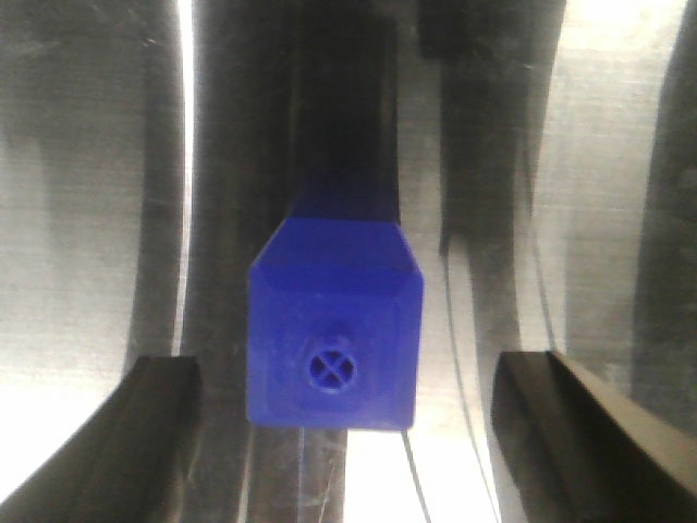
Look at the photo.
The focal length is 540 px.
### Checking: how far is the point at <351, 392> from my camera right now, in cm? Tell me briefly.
The point at <351, 392> sits 13.8 centimetres from the camera.

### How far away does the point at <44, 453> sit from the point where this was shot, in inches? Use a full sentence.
The camera is separated from the point at <44, 453> by 8.9 inches.

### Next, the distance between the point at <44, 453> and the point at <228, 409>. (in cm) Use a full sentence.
The point at <44, 453> and the point at <228, 409> are 8.1 centimetres apart.

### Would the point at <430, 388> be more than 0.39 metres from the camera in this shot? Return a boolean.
False

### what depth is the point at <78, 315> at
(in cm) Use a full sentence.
The estimated depth of the point at <78, 315> from the camera is 21.3 centimetres.

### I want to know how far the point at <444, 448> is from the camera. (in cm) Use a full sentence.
In this image, the depth of the point at <444, 448> is roughly 22.3 centimetres.

